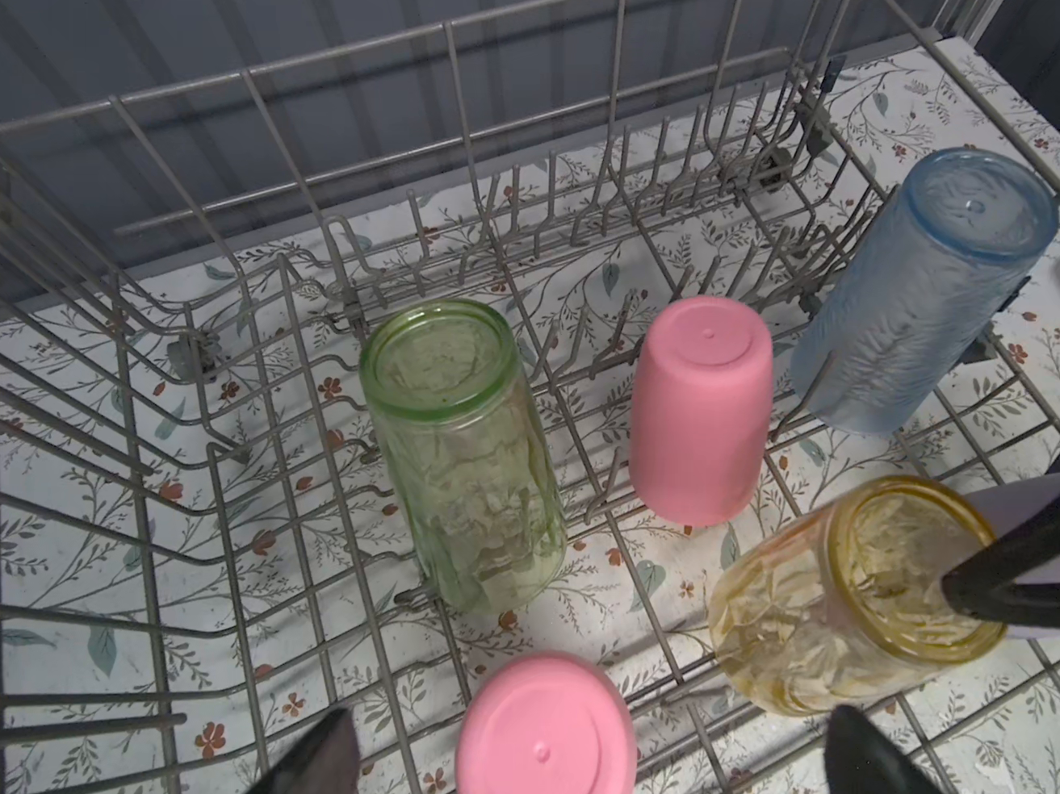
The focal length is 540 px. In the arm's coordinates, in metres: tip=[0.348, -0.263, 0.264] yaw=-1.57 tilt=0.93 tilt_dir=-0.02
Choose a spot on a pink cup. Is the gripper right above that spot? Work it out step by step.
Pink cup: pixel (705, 361)
Going straight down, the gripper lands at: (577, 733)
Error right in the picture ≈ 0.058 m
Error up in the picture ≈ 0.140 m
Picture right, in the arm's axes = (cos(yaw), sin(yaw)) = (cos(-1.57), sin(-1.57)) = (0.001, -1.000)
Picture up, in the arm's axes = (-sin(yaw), cos(yaw)) = (1.000, 0.001)
Move = error right × picture right + error up × picture up = 0.058 × (0.001, -1.000) + 0.140 × (1.000, 0.001) = (0.140, -0.058) m
Goal = tip + move = (0.348, -0.263) + (0.140, -0.058) = (0.488, -0.321) m
Distance to move = √(0.140² + (-0.058)²) = 0.152 m
Lined up (within 0.02 m)? 0.152 ≥ 0.02, so no
